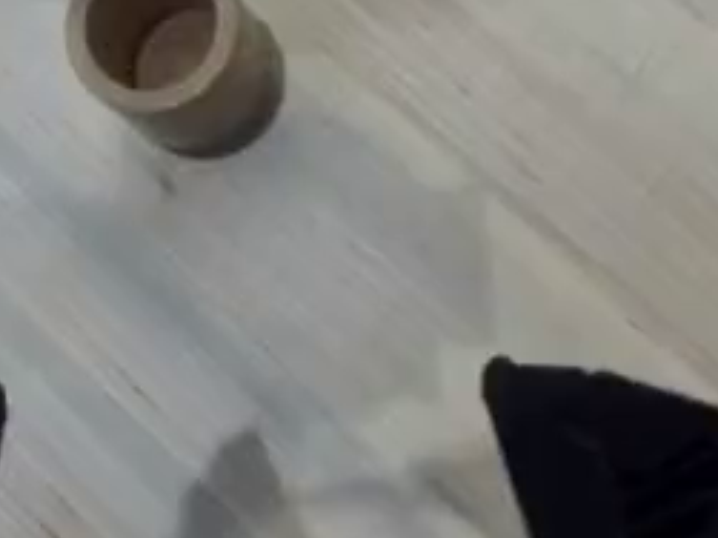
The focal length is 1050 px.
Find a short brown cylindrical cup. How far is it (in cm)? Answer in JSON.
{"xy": [170, 50], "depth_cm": 38.4}
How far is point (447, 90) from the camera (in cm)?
37.1
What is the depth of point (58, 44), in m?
0.402
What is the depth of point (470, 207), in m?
0.366
